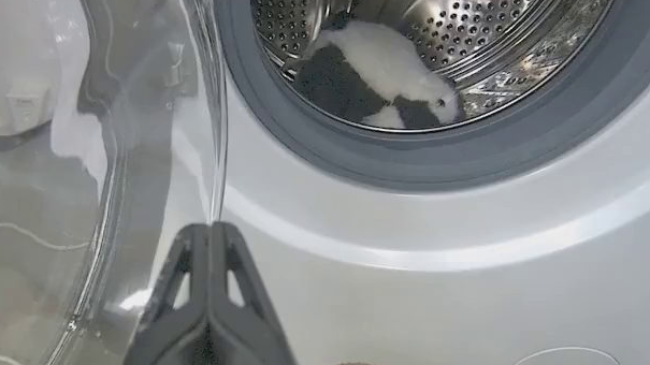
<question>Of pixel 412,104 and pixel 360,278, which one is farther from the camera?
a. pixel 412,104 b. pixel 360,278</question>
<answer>a</answer>
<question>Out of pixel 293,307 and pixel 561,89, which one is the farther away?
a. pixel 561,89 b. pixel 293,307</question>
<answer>b</answer>
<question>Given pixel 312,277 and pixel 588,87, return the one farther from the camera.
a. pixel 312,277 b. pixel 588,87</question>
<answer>a</answer>
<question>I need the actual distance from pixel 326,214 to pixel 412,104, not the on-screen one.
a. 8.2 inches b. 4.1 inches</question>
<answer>a</answer>
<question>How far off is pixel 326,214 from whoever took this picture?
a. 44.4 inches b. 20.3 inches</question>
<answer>b</answer>
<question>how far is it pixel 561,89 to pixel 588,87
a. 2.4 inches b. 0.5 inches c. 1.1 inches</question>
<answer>c</answer>
